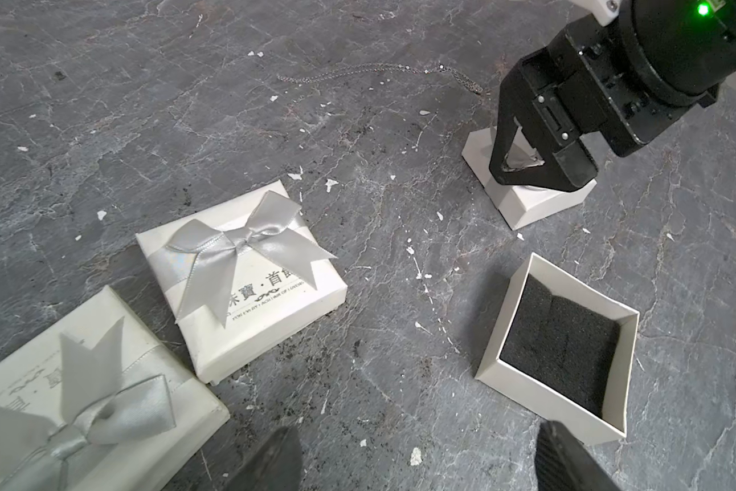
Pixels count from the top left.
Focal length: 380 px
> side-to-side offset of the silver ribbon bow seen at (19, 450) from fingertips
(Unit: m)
Left: 0.141 meters.
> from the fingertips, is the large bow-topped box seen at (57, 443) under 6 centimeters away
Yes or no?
No.
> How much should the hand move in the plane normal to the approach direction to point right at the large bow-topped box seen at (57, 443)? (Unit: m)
Left: 0.129 meters, down: 0.036 meters.
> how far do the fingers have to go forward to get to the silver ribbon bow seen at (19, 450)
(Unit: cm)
2.5 centimeters.
